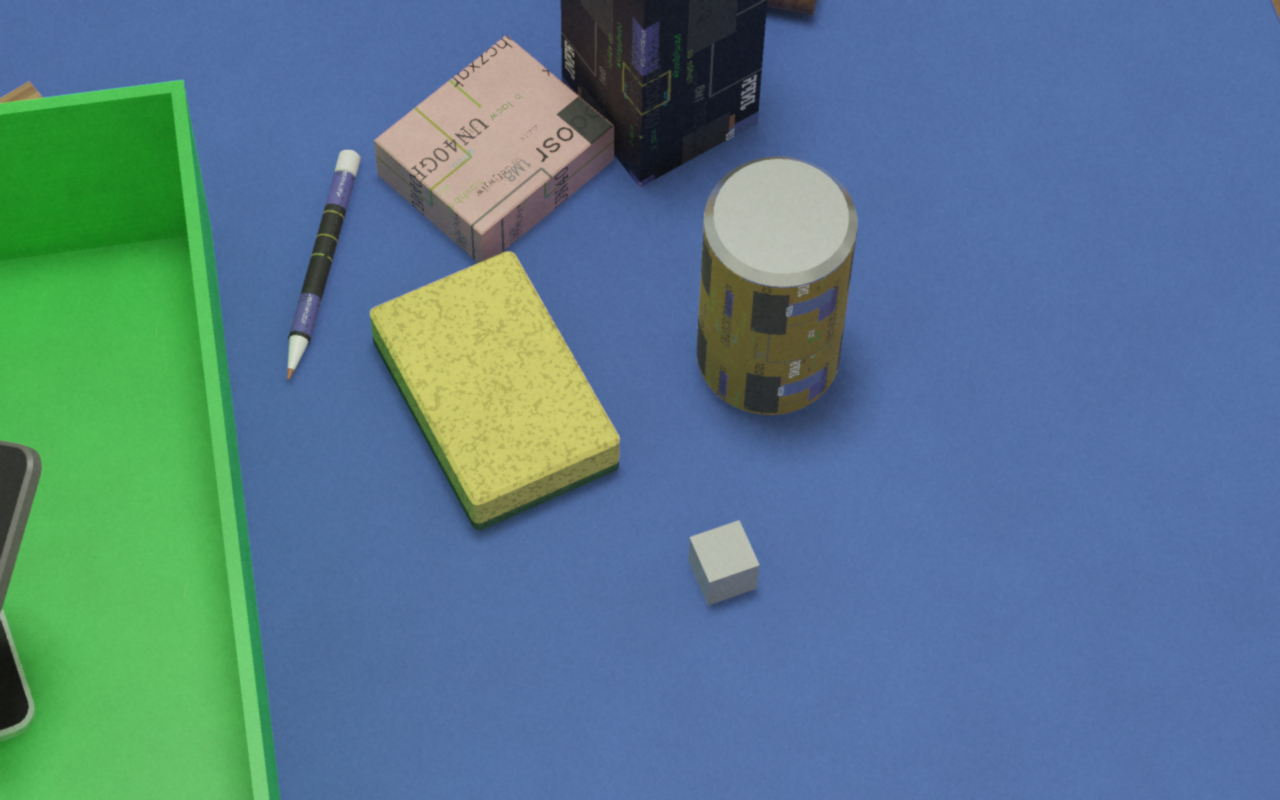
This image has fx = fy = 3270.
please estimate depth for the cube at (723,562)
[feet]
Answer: about 4.7 ft
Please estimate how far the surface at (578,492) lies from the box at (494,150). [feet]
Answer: about 0.6 ft
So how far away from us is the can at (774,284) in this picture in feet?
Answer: about 4.5 ft
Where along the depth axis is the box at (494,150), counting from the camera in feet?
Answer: about 5.0 ft
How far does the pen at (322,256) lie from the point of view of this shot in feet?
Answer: about 5.0 ft
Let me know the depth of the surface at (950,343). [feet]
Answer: about 5.0 ft
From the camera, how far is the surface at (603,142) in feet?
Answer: about 5.0 ft
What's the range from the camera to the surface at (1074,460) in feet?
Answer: about 4.9 ft
